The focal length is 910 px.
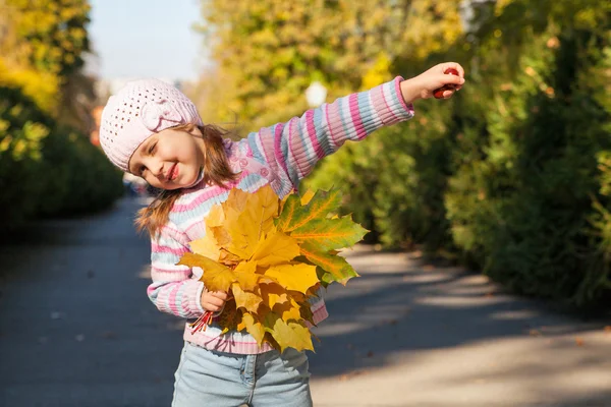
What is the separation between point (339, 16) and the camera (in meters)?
29.6

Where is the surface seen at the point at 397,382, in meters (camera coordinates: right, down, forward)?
(0.57, 1.10, 5.58)

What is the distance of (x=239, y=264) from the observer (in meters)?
2.71

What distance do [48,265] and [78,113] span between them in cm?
4706

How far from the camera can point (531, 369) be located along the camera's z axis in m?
5.69

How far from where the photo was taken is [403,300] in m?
8.73

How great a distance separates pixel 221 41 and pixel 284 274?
33098mm

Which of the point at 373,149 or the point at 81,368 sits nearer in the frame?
the point at 81,368

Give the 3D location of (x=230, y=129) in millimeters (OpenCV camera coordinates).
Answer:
(-260, -257, 3160)

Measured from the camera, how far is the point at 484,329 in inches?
280

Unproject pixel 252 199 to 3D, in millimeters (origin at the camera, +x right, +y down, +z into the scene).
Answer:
(-156, -10, 2654)

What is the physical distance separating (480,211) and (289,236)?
6.70m

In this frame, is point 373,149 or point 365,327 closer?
point 365,327

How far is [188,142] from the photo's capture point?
2912 mm

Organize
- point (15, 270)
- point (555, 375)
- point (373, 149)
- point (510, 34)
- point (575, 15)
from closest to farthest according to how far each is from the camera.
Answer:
1. point (555, 375)
2. point (575, 15)
3. point (510, 34)
4. point (15, 270)
5. point (373, 149)

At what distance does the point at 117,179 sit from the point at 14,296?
37.7m

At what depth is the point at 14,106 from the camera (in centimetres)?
1686

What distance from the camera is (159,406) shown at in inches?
204

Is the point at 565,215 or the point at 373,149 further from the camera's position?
the point at 373,149

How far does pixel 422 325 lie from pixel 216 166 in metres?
4.81

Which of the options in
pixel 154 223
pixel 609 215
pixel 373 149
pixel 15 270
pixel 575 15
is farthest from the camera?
pixel 373 149

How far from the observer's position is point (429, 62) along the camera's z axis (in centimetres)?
1201

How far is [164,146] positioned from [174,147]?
0.03 meters
